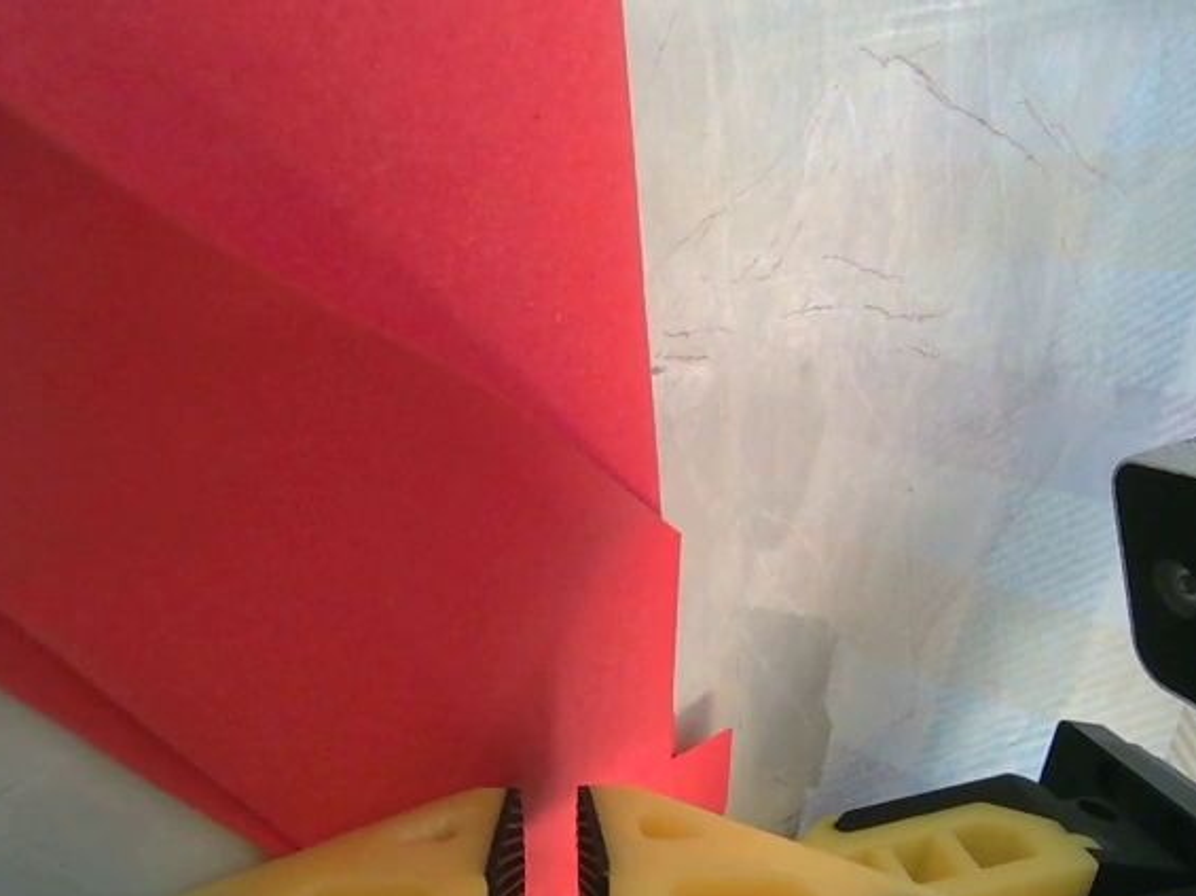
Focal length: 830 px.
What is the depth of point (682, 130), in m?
0.085
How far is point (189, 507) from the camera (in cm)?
6.0
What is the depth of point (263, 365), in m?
0.061
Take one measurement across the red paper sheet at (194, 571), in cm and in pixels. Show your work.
Physical size ≈ 3.6 cm
Edges: (93, 739), (347, 321)
Size in pixels = √((347 - 93)² + (739 - 321)²) = 489 px
